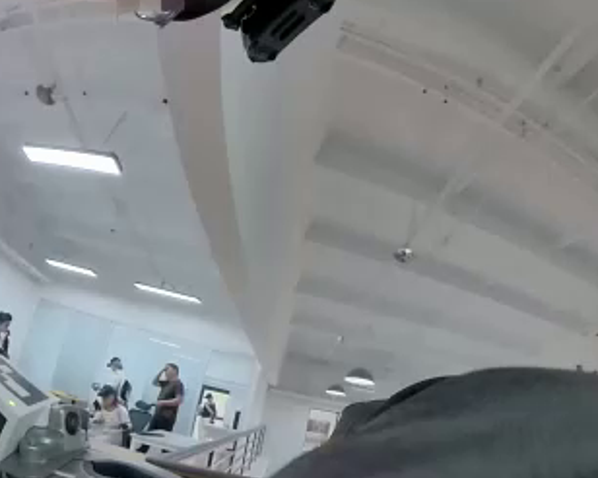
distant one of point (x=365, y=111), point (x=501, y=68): Point (x=365, y=111)
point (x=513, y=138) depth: 1.95 m
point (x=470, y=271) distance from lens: 3.57 m
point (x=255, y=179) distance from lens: 1.59 m
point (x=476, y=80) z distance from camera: 1.66 m
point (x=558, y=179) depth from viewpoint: 2.00 m
